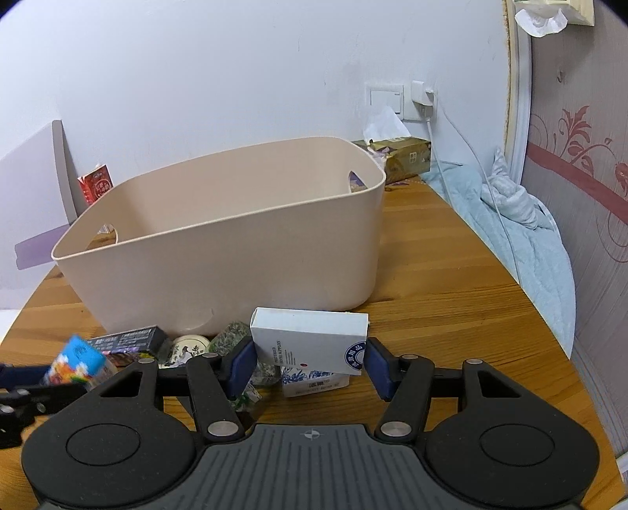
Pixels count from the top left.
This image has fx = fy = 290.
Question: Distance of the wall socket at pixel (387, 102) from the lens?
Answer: I'd estimate 556 millimetres.

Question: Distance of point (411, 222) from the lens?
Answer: I'd estimate 379 millimetres.

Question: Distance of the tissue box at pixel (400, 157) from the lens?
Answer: I'd estimate 468 millimetres.

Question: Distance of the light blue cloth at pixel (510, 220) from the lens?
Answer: I'd estimate 487 millimetres.

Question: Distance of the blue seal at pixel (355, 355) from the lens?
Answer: I'd estimate 128 millimetres.

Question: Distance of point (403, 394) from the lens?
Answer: I'd estimate 73 millimetres.

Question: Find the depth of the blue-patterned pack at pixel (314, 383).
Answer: The camera is 191 millimetres from the blue-patterned pack at pixel (314, 383).

